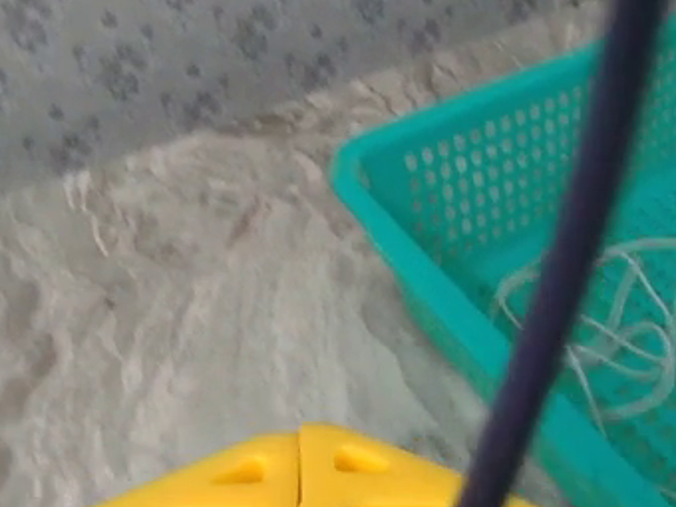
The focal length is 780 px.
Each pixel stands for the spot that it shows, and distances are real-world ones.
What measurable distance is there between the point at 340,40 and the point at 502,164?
11.36 inches

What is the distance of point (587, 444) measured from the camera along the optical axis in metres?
0.274

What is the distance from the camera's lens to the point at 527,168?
46.0 centimetres

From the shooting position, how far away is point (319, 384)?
420 mm

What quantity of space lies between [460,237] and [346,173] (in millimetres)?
105

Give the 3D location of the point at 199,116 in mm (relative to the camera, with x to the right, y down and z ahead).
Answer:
(-120, -119, 658)

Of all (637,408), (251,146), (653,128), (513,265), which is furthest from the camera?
(251,146)

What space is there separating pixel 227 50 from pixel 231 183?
0.153 meters

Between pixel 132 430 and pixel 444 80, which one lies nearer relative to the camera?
pixel 132 430

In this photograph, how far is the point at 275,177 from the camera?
1.777 feet

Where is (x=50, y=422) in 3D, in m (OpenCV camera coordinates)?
(-0.150, 0.088, 0.407)

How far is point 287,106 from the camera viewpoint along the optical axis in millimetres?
603

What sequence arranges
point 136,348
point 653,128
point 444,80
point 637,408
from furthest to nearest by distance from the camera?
point 444,80 → point 653,128 → point 136,348 → point 637,408

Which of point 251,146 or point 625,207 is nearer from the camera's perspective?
point 625,207

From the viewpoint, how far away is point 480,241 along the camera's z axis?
0.467 metres

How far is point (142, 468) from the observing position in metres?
0.388

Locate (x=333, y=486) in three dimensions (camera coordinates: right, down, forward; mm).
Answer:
(-1, 22, 78)

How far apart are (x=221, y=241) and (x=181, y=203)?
1.97 inches

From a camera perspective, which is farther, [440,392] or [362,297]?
[362,297]

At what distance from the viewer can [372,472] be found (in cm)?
8.3

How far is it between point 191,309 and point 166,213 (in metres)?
0.089

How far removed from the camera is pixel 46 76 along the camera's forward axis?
0.565 m

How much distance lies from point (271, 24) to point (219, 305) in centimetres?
28.3
